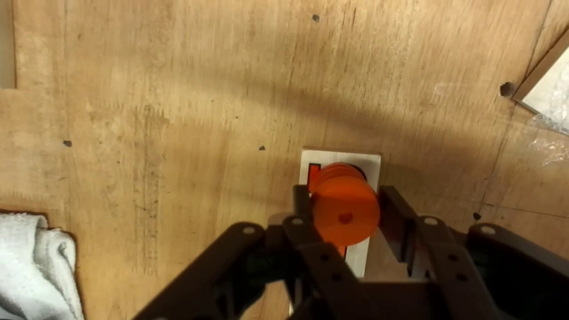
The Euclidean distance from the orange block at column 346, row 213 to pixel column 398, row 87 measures 101 millimetres.
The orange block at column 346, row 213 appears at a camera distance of 164 millimetres.
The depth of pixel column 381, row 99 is 219 millimetres.
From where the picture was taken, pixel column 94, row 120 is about 233 millimetres away.
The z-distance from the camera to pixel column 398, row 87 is 216 millimetres.
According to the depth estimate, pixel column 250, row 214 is 245 millimetres from the camera.
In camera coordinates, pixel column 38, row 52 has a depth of 223 millimetres.
